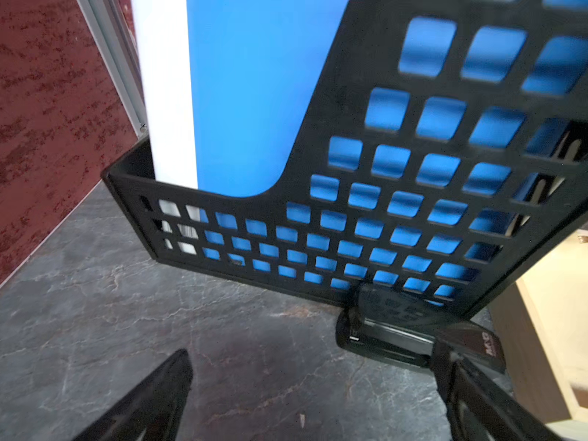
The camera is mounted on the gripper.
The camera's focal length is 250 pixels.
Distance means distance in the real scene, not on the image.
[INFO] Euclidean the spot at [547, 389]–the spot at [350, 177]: 17.3 centimeters
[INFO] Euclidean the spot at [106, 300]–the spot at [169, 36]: 18.4 centimeters
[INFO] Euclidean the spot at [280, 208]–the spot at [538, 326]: 18.5 centimeters
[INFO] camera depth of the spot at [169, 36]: 14.6 centimeters
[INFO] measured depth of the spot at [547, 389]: 13.8 centimeters
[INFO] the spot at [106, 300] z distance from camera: 20.7 centimeters
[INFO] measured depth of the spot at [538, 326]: 15.2 centimeters
